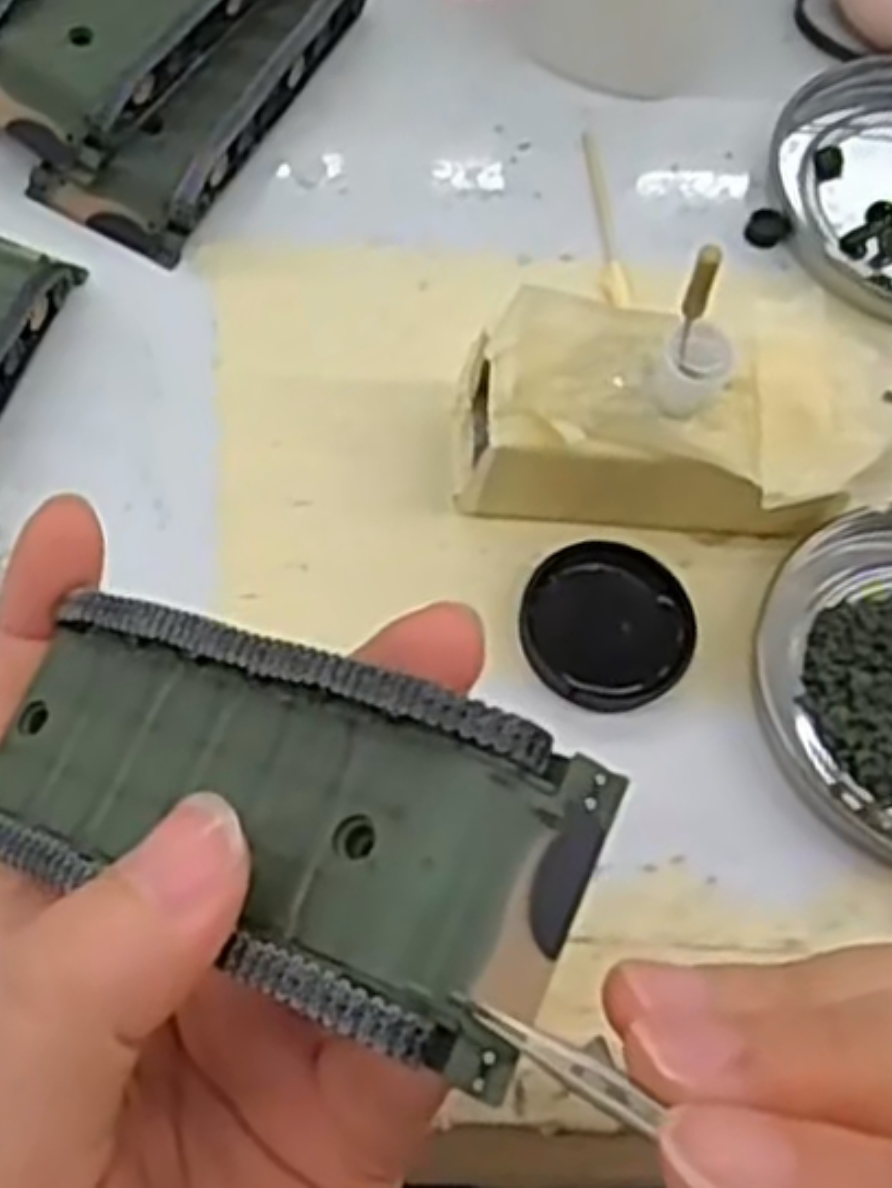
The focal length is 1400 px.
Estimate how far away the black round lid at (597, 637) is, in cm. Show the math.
Opposite edges: (519, 626), (696, 626)
True size: about 3.7 cm
Apparent size = 696 - 519 = 177 px
Distance = focal length * true size / apparent size = 1400 * 3.7 / 177 = 29.3 cm
